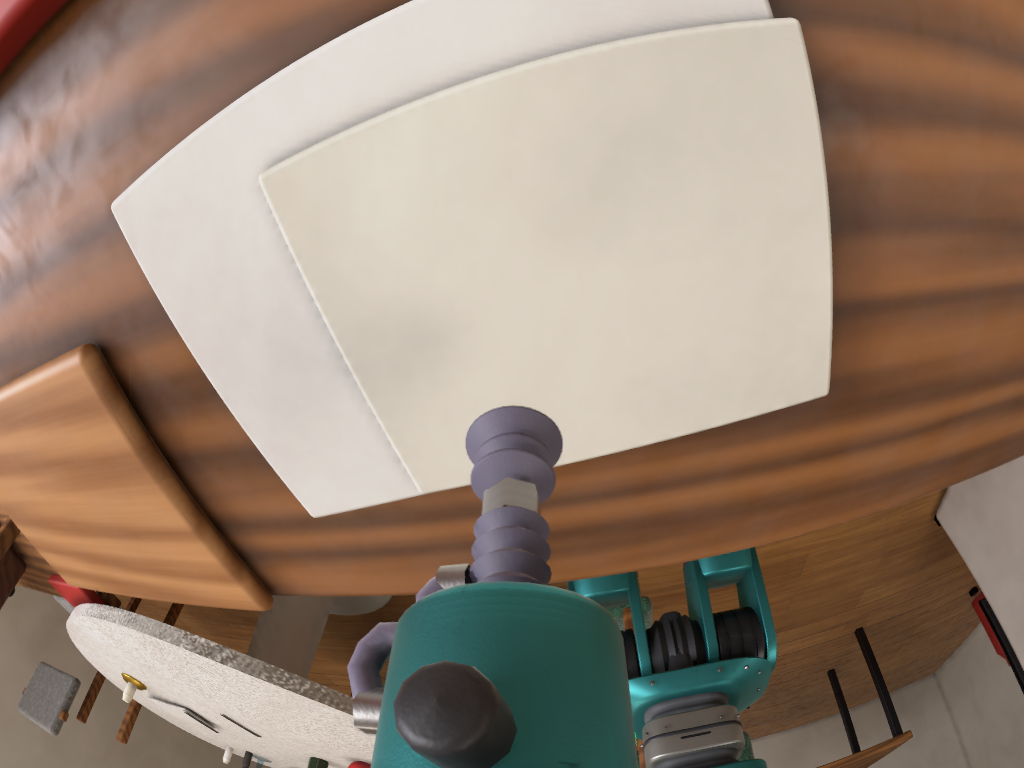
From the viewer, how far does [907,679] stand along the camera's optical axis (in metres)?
2.94

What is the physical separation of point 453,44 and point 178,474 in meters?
0.29

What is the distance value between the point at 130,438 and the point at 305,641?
1.56 meters

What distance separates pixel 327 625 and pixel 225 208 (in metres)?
2.41

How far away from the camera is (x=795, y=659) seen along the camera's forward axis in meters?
2.29

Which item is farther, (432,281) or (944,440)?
(944,440)

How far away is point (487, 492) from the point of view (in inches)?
4.17

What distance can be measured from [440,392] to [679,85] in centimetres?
14.4

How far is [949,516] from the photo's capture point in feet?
4.79

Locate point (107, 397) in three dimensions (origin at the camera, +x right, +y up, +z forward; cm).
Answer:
(-23.3, -0.8, 21.3)

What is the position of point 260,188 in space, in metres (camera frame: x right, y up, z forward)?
(-0.095, 0.074, 0.157)

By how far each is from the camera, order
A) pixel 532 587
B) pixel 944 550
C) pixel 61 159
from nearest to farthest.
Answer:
1. pixel 532 587
2. pixel 61 159
3. pixel 944 550

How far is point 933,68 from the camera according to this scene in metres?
0.12

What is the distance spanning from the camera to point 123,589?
1.099 ft

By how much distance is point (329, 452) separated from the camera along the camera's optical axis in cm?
22.5

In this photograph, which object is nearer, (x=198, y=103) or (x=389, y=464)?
(x=198, y=103)

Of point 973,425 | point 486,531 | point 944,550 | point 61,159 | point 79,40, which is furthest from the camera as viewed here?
point 944,550

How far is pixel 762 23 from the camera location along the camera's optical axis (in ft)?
0.38

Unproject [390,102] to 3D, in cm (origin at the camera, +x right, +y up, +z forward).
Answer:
(-4.1, 9.5, 14.2)

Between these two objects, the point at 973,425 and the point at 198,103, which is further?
the point at 973,425

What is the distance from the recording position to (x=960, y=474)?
0.816 feet

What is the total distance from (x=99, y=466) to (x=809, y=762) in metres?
5.25

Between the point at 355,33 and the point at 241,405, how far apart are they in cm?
17.2
